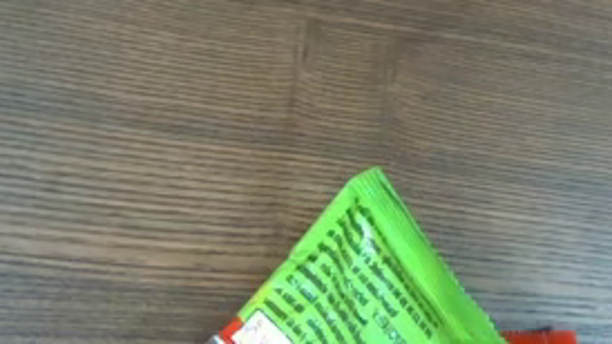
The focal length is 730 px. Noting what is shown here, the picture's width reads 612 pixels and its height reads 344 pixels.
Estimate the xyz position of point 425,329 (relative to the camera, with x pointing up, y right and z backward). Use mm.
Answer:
(-50, 38, -238)

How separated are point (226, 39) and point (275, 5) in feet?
0.076

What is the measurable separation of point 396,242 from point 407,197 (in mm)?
39

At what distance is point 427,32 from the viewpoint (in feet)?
0.923

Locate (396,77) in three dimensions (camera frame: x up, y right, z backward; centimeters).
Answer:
(3.7, 3.5, -27.6)

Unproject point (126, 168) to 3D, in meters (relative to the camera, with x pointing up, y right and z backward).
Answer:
(0.002, -0.060, -0.244)

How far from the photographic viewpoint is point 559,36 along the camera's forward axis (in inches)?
11.78

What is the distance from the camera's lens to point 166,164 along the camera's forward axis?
24.8 cm

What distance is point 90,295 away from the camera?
0.237 m

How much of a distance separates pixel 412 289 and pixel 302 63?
0.089m

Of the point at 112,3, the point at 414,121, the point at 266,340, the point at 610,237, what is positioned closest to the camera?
the point at 266,340

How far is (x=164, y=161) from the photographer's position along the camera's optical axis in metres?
0.248

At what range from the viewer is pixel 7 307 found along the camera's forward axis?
230 mm

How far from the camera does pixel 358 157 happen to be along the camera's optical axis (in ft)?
0.879

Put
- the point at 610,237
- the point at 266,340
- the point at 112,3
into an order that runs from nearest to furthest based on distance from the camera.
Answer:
the point at 266,340 < the point at 112,3 < the point at 610,237

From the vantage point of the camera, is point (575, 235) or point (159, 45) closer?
point (159, 45)

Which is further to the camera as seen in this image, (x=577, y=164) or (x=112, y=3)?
(x=577, y=164)

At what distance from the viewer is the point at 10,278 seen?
0.231 m

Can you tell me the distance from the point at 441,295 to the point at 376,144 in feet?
0.204

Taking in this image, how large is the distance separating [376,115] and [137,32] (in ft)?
0.301

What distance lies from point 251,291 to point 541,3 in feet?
0.553

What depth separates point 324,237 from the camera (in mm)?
236

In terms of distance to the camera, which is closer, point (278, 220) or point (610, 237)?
point (278, 220)
